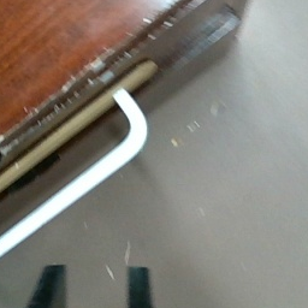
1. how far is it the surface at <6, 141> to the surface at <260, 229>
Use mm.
254 mm.
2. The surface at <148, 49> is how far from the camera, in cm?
20.8 cm.
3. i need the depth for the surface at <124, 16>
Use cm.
18.5 cm.
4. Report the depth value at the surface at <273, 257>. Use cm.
39.1 cm.
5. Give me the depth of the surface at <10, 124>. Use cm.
19.3 cm.
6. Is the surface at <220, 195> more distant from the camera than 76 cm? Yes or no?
No.
